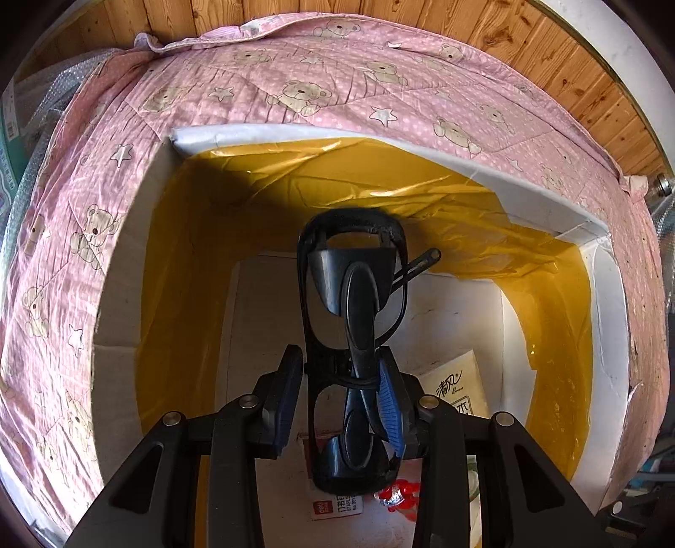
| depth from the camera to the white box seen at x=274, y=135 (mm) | 69 |
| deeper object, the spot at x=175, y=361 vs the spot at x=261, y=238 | spot at x=261, y=238 |
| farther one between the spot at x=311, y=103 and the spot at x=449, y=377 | spot at x=311, y=103 |
